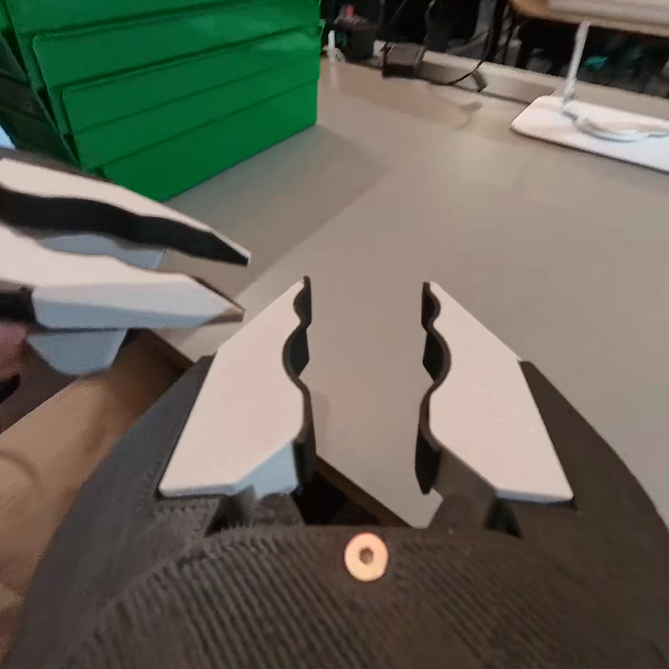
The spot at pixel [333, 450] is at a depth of 7.3 in.
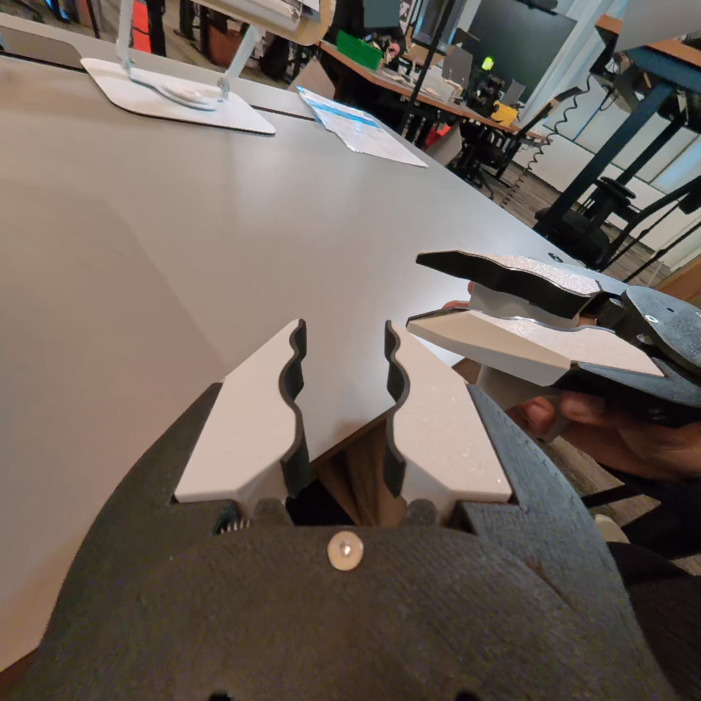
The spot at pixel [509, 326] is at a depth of 4.9 in.
